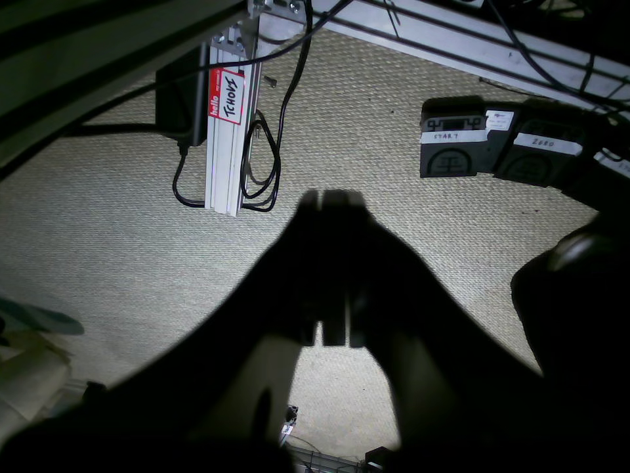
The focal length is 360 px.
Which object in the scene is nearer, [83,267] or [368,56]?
[368,56]

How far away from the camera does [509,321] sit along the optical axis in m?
0.814

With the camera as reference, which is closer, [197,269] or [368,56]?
[368,56]

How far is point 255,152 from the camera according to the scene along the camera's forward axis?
0.643 m

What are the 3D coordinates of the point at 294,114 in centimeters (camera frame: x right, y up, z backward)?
(-3.1, 19.8, -59.0)

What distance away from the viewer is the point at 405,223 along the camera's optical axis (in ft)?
2.245

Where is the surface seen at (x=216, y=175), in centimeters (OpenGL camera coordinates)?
(-16.9, 10.7, -64.2)

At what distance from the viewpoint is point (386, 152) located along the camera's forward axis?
0.600m

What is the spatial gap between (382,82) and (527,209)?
0.354 meters

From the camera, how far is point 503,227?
65.9 cm

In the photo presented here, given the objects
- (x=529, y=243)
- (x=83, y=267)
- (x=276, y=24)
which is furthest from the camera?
(x=83, y=267)

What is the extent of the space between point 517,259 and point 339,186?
0.393 meters

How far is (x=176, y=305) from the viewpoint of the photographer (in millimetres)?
991

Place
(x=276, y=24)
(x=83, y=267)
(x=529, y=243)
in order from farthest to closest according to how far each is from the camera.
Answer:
(x=83, y=267)
(x=529, y=243)
(x=276, y=24)

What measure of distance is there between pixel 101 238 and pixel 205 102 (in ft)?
1.630

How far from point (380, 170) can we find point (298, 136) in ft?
0.500

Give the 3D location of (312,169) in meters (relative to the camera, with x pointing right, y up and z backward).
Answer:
(-0.004, 0.119, -0.648)

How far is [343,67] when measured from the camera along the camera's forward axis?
529mm

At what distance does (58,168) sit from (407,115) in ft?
2.265

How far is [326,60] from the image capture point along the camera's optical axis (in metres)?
0.528

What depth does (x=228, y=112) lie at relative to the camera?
0.564m

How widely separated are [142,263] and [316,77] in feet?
2.058

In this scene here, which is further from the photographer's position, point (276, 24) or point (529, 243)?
point (529, 243)
